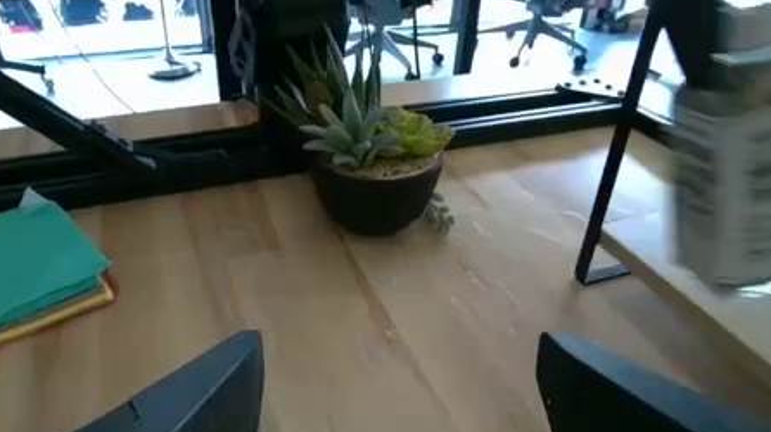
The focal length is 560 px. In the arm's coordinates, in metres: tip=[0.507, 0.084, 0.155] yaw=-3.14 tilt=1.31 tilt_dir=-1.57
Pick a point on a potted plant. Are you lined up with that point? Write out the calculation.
Potted plant: pixel (377, 144)
Going straight down, the gripper lands: below the image
Offset right in the image ~ 0.006 m
Offset up in the image ~ 0.279 m
Image right, in the arm's axes = (cos(yaw), sin(yaw)) = (cos(-3.14), sin(-3.14)) = (-1.000, -0.002)
Image up, in the arm's axes = (-sin(yaw), cos(yaw)) = (0.002, -1.000)
Move = offset right * image right + offset up * image up = 0.006 * (-1.000, -0.002) + 0.279 * (0.002, -1.000) = (-0.005, -0.279) m
New position = tip + move = (0.507, 0.084) + (-0.005, -0.279) = (0.502, -0.195) m
Distance to move = sqrt((-0.005)**2 + (-0.279)**2) = 0.279 m
Lined up (within 0.02 m)? 0.279 >= 0.02, so no
